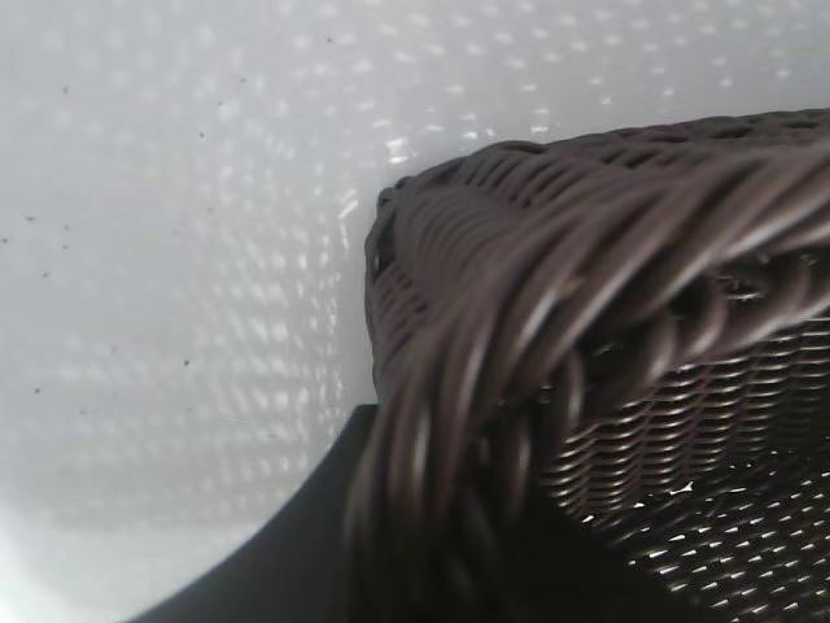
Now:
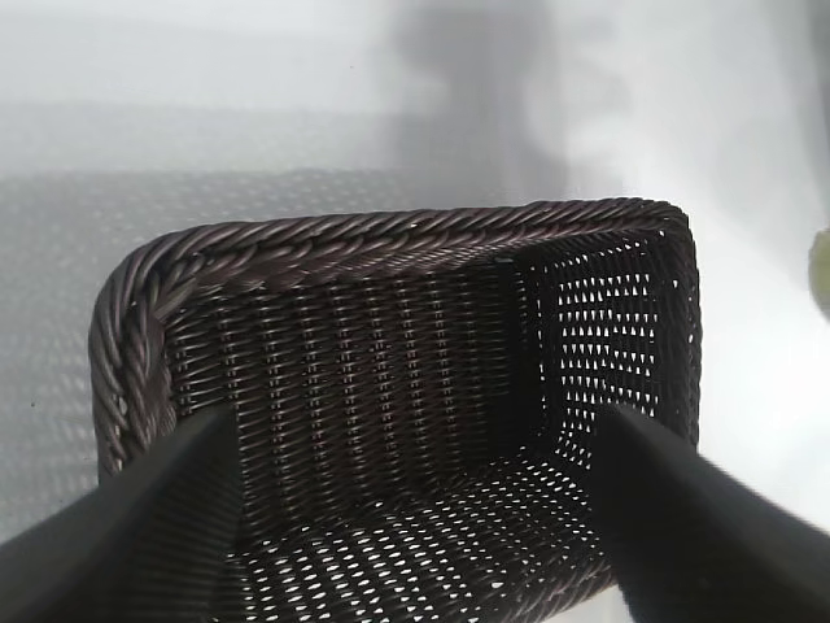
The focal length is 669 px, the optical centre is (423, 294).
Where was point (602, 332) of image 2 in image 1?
out of view
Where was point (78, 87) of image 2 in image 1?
out of view
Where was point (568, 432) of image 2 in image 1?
out of view
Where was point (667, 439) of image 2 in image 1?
on the gripper
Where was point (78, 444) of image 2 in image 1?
[256, 415]
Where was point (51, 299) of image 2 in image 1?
[205, 184]
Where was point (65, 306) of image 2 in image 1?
[231, 198]
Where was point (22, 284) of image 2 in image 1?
[152, 157]
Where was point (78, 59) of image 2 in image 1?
out of view
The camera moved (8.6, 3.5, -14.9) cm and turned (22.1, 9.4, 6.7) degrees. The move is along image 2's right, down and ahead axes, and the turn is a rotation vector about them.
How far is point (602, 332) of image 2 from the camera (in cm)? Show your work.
Same point in image 1: out of view, so can't triangulate
Estimated depth ≈ 38.0 cm
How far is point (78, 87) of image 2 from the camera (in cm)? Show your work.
Same point in image 1: out of view, so can't triangulate
Estimated depth ≈ 28.2 cm
